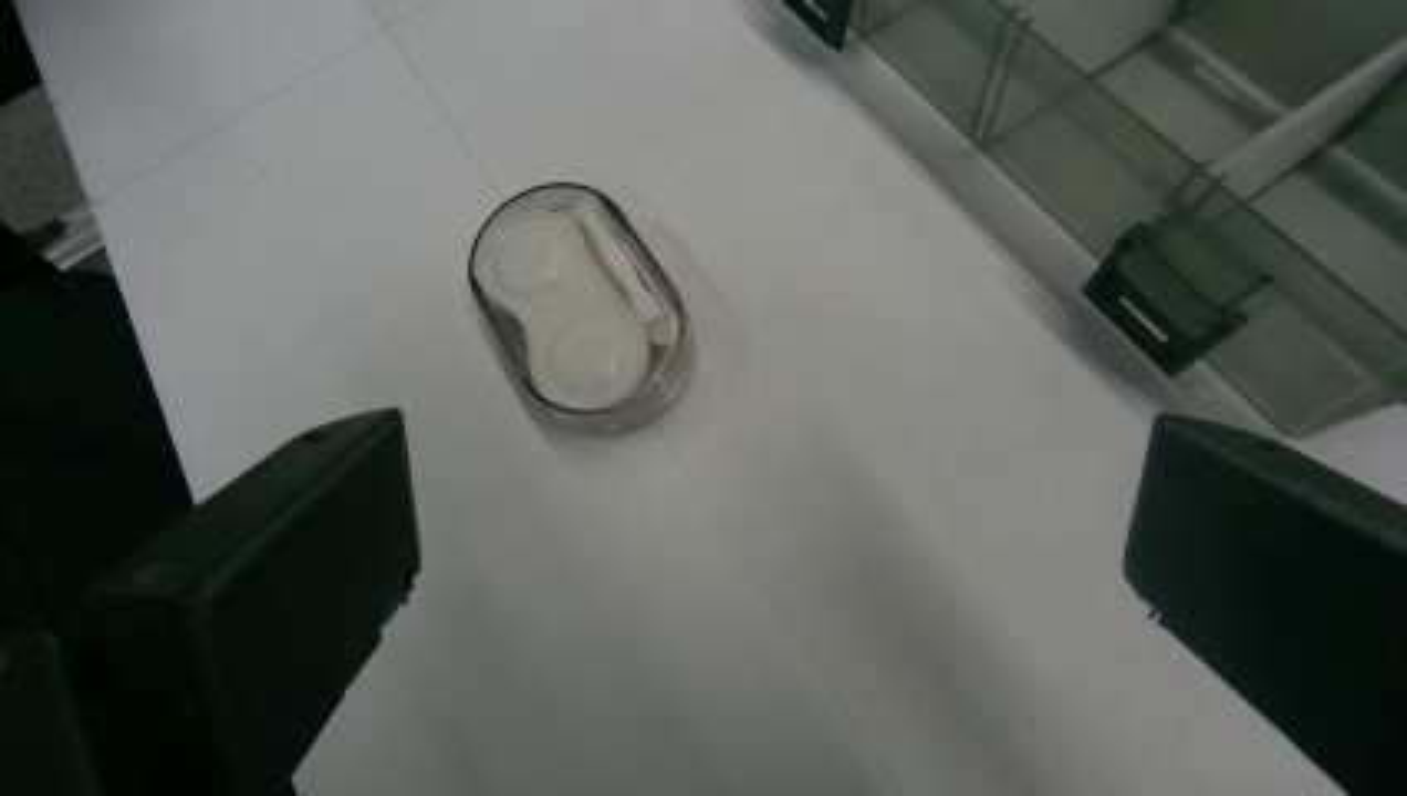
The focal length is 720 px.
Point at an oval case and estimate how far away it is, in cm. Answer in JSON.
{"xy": [582, 310], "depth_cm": 16.5}
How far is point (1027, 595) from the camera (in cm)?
14.8
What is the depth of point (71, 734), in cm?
4.7
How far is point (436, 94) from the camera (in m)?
0.216
